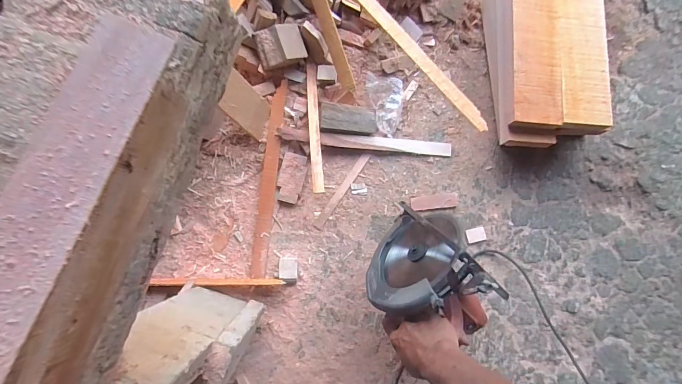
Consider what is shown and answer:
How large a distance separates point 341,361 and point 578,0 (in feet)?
3.112

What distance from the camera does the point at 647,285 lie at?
0.856 metres

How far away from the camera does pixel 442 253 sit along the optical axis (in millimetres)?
591

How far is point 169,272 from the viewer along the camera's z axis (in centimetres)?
77.9

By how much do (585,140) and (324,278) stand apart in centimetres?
72.7

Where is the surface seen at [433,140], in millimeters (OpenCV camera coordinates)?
(225, -126, 895)

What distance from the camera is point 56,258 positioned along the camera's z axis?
13.2 cm

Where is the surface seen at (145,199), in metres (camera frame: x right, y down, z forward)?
(-0.096, 0.004, 0.180)

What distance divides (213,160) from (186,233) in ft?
0.558

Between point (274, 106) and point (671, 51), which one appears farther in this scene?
point (671, 51)

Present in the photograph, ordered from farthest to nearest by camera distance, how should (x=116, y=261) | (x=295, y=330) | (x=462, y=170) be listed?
(x=462, y=170) > (x=295, y=330) > (x=116, y=261)

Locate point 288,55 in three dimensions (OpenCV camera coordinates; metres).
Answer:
(-0.114, -0.300, 0.805)

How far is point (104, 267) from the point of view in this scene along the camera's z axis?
16.0 centimetres

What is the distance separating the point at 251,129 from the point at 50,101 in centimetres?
67.7

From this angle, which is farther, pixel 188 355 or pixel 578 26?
pixel 578 26

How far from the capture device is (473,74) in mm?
929

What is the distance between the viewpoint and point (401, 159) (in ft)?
2.882

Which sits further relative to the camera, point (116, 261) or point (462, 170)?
point (462, 170)

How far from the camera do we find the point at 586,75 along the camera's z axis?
790 millimetres

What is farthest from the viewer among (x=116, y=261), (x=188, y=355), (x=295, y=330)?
(x=295, y=330)

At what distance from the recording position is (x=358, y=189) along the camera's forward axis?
2.817ft

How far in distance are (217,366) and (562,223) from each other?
81.0cm

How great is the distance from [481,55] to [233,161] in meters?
0.671
